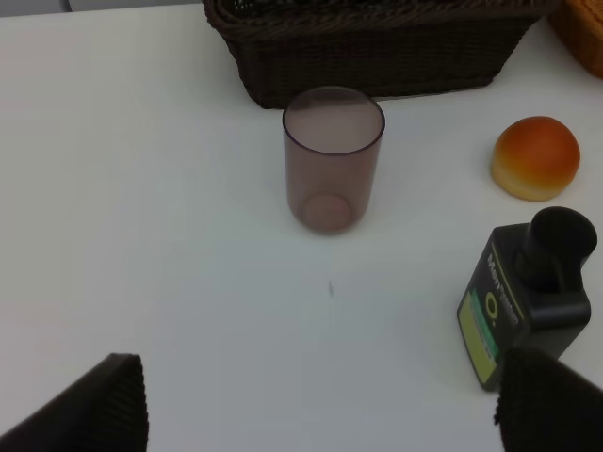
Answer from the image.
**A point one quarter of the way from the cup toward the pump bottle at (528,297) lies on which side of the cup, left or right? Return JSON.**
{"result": "right"}

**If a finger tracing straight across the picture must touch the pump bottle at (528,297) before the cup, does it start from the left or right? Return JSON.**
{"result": "right"}

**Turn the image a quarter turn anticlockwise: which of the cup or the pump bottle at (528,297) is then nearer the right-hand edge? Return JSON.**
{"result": "the pump bottle"}

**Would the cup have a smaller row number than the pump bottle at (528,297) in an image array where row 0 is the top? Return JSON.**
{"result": "yes"}

